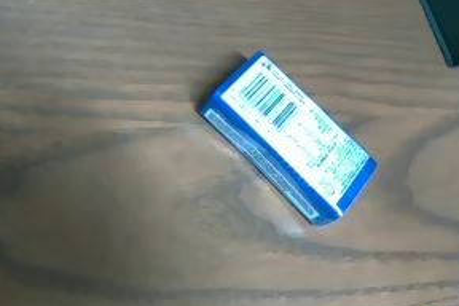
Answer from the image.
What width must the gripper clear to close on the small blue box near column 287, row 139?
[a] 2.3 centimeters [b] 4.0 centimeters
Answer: [b]
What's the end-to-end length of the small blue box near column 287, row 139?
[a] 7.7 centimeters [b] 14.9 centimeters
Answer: [a]
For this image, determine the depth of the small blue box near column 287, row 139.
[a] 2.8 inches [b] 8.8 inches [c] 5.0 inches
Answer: [b]
